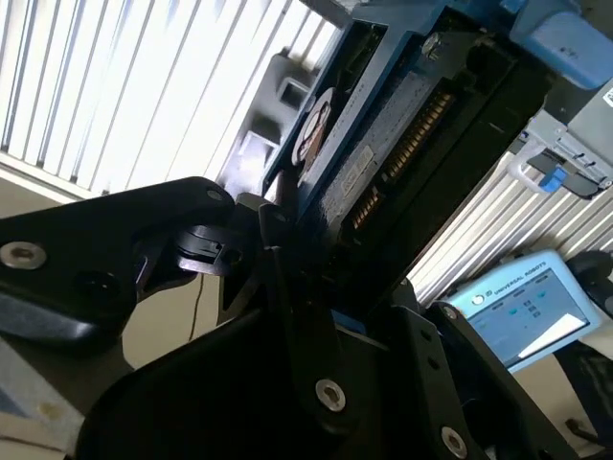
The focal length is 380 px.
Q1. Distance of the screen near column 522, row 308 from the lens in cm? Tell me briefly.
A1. Maybe 57.3 cm.

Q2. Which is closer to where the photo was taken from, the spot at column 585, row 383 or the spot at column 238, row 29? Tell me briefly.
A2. The spot at column 238, row 29 is closer to the camera.

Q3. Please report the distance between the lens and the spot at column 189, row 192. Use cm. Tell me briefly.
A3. Somewhere near 10.6 cm.

